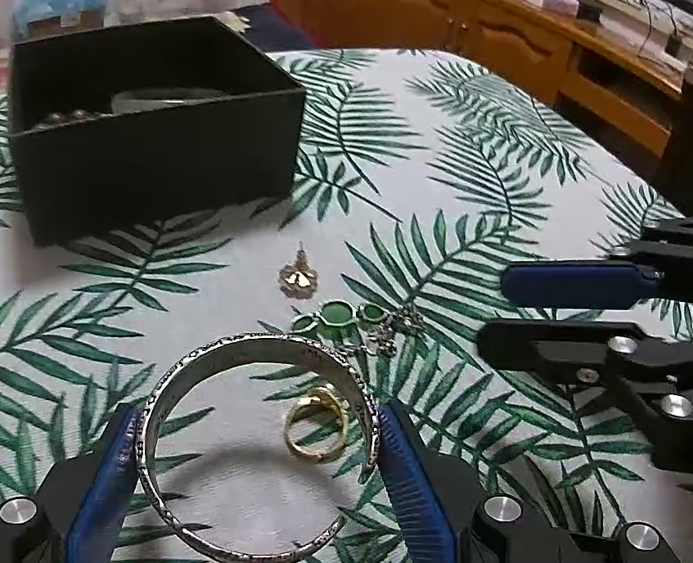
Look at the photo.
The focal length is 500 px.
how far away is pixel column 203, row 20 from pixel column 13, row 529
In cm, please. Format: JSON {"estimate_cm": 29.4}
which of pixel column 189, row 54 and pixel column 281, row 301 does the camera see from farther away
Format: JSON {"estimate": "pixel column 189, row 54"}
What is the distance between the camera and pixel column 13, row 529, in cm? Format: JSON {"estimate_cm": 5.9}
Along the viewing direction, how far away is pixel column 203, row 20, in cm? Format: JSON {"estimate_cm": 27.1}
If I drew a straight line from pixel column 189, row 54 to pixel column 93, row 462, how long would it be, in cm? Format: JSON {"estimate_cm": 26.8}
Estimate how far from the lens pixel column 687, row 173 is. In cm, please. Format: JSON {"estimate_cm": 69.7}
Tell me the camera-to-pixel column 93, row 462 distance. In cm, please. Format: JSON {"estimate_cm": 8.4}
